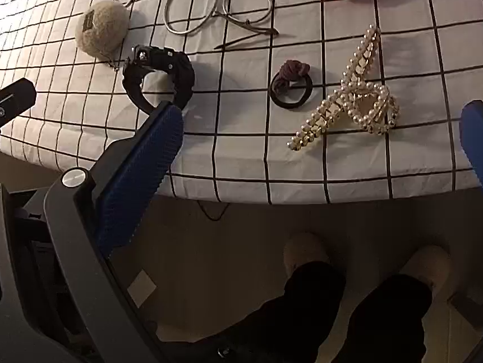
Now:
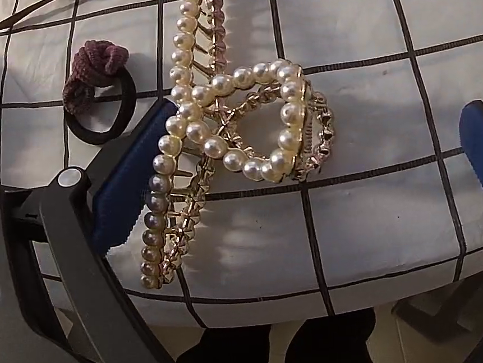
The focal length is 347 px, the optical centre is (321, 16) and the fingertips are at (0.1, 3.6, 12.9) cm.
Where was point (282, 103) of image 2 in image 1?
[375, 99]
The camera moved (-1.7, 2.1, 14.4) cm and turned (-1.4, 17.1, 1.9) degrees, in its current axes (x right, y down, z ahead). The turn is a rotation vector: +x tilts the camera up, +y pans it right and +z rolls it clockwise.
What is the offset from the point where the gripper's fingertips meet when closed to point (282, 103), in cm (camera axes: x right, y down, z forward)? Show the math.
In image 1: (375, 99)
Lens distortion: too large to triangulate
Depth ≈ 11.2 cm
Right of the camera = (x − centre x) × depth ÷ focal length = (282 − 321) × 11.2 ÷ 347 = -1.3 cm
Down from the camera = (y − centre y) × depth ÷ focal length = (103 − 16) × 11.2 ÷ 347 = 2.8 cm
Offset = (right, down, depth) − fingertips = (-1.3, 2.8, 11.2) − (0.1, 3.6, 12.9) = (-1.4, -0.8, -1.7) cm
If I closed now, would that point be between the fingertips? maybe
